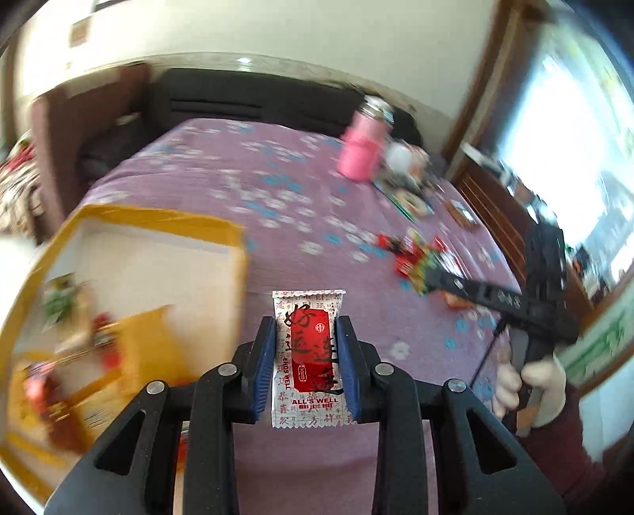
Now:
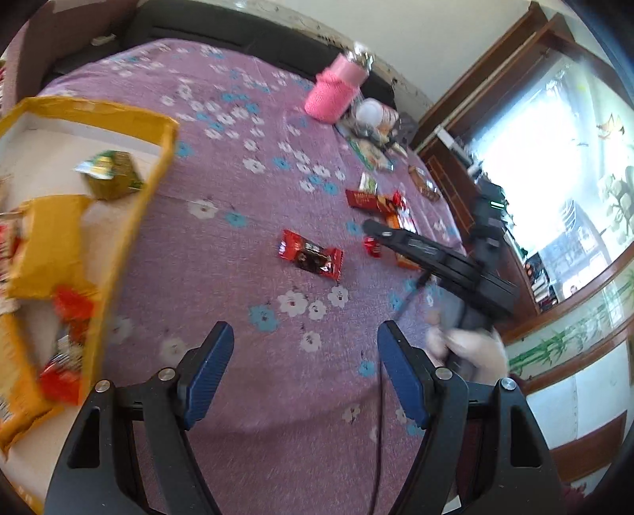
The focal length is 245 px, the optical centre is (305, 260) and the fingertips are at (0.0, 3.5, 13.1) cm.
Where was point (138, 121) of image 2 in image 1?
[202, 226]
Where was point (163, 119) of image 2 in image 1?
[228, 223]
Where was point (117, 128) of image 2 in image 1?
[183, 232]
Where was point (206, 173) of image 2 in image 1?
[272, 264]
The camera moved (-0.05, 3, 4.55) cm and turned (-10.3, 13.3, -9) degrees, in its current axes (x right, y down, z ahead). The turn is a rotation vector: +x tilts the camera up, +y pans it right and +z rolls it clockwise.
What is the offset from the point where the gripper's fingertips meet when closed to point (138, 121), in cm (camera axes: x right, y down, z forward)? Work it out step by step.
Match in image 1: (202, 226)
Lens distortion: too large to triangulate
Depth by eye ≈ 16.1 cm
Right of the camera ≈ -15.6 cm
Down from the camera ≈ -12.9 cm
Offset = (right, down, depth) − fingertips = (-15.6, -12.9, 16.1) − (0.0, 3.5, 13.1) = (-15.6, -16.4, 3.0) cm
Would the fingertips close on that exact spot? no
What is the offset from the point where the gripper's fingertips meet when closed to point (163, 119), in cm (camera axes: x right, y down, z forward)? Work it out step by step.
Match in image 1: (228, 223)
Lens distortion: too large to triangulate
Depth by eye ≈ 16.6 cm
Right of the camera ≈ -12.7 cm
Down from the camera ≈ -12.6 cm
Offset = (right, down, depth) − fingertips = (-12.7, -12.6, 16.6) − (0.0, 3.5, 13.1) = (-12.7, -16.1, 3.5) cm
Would the fingertips close on that exact spot? no
